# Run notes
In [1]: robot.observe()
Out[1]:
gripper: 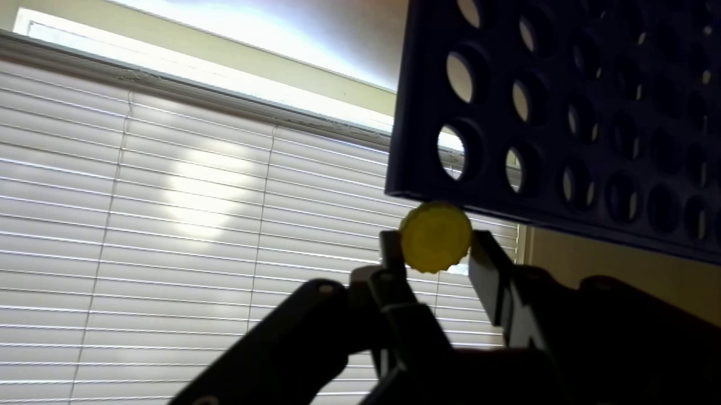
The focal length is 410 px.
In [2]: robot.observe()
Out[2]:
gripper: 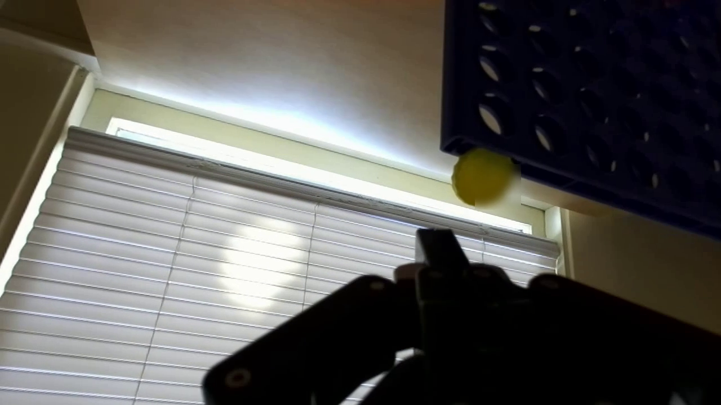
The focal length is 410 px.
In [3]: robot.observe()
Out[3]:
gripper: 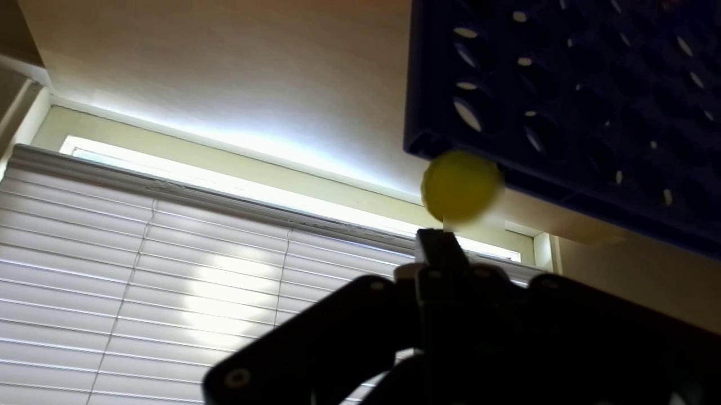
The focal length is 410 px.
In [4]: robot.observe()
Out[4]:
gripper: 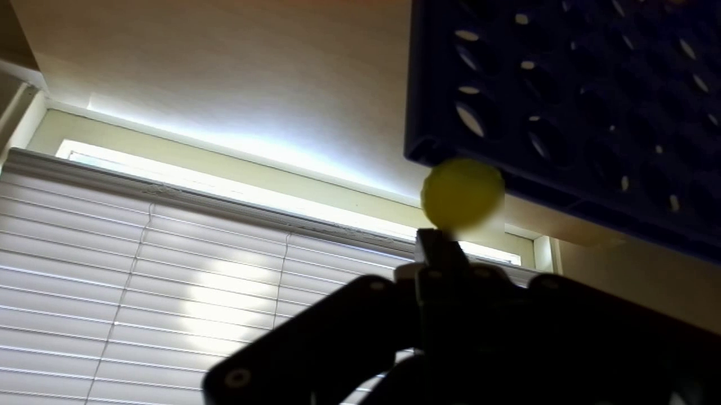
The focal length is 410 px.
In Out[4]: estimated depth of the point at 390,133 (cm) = 53.8
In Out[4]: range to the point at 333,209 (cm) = 70.6
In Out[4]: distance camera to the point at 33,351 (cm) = 45.6
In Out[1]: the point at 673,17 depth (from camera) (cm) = 23.5
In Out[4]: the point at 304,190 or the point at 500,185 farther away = point at 304,190
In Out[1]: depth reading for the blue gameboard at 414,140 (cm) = 15.0
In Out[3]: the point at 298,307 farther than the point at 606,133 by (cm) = 39.8
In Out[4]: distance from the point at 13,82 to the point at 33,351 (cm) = 35.3
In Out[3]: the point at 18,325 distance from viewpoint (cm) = 46.3
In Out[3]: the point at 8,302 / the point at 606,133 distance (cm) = 60.1
